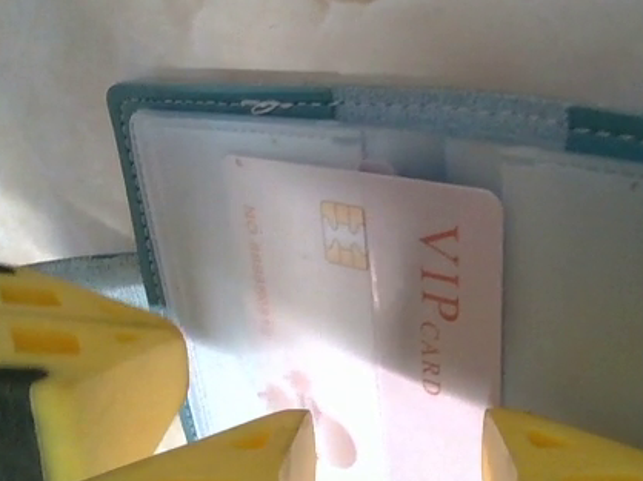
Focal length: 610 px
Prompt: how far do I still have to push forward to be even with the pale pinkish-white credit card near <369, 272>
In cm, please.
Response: about 2.0 cm

